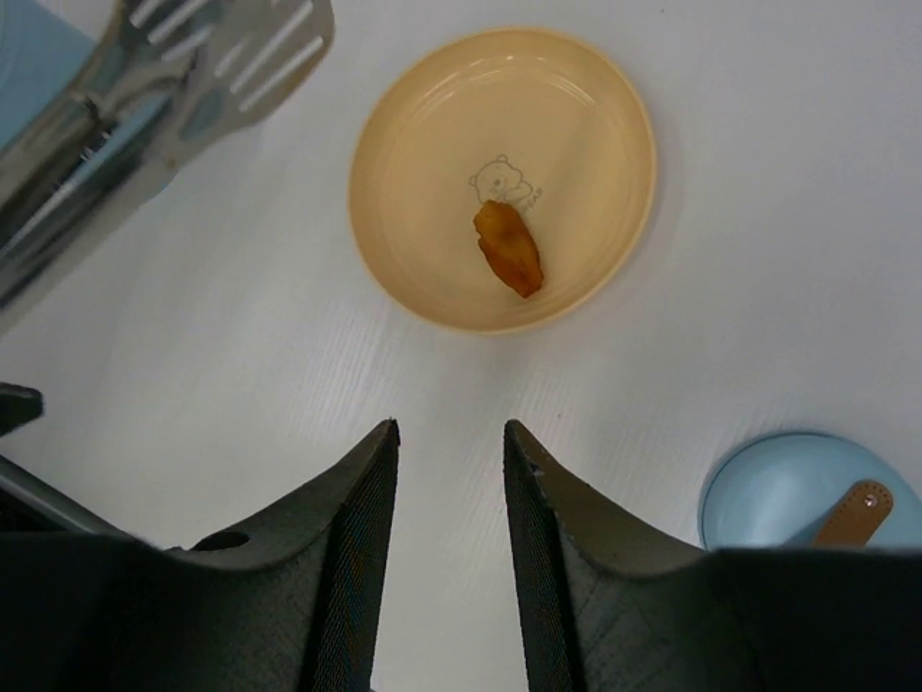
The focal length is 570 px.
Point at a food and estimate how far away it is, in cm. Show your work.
Location: (507, 244)
Endpoints: (484, 204), (533, 292)
Span in pixels = √((533 - 484)² + (292 - 204)²) = 101 px
Physical span ≈ 6.5 cm
Distance from the camera = focal length × physical span / span in pixels = 570 × 6.5 / 101 = 36.7 cm
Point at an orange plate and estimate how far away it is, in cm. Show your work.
Location: (523, 118)
Endpoints: (350, 180), (654, 180)
Span in pixels = 654 - 350 = 304 px
Physical span ≈ 19.7 cm
Distance from the camera = focal length × physical span / span in pixels = 570 × 19.7 / 304 = 36.9 cm
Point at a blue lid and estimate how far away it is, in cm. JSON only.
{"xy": [772, 493], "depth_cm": 30.1}
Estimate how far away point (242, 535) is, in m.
0.075
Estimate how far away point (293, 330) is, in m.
0.413
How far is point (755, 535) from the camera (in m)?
0.301
